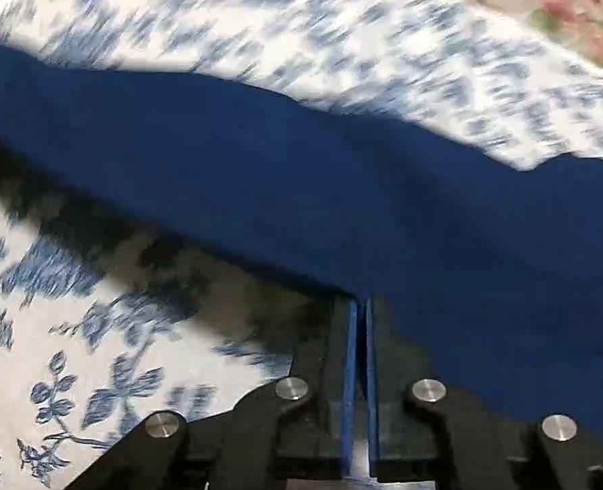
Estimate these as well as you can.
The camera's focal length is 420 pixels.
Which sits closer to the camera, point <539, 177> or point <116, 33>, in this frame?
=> point <539, 177>
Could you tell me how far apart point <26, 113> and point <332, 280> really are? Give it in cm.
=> 17.2 cm
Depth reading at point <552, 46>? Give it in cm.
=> 40.9 cm
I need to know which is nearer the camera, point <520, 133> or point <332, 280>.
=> point <332, 280>
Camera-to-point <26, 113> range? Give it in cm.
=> 17.2 cm
